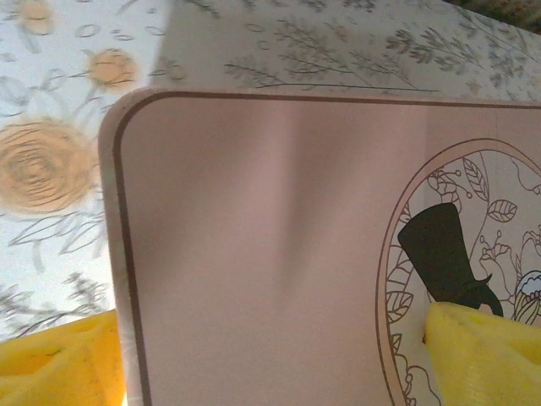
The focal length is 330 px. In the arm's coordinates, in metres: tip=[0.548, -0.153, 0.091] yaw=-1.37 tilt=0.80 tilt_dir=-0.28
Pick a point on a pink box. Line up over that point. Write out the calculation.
Pink box: pixel (253, 254)
Where the gripper would land: (279, 324)
Error right in the picture ≈ -0.017 m
Error up in the picture ≈ 0.018 m
Picture right, in the arm's axes = (cos(yaw), sin(yaw)) = (cos(-1.37), sin(-1.37)) = (0.199, -0.980)
Picture up, in the arm's axes = (-sin(yaw), cos(yaw)) = (0.980, 0.199)
Move = error right · picture right + error up · picture up = -0.017 · (0.199, -0.980) + 0.018 · (0.980, 0.199) = (0.014, 0.020) m
Target = tip + move = (0.548, -0.153) + (0.014, 0.020) = (0.562, -0.133) m
Length of the move = √(0.014² + 0.020²) = 0.024 m
Already lined up (within 0.02 m)? 0.024 ≥ 0.02, so no
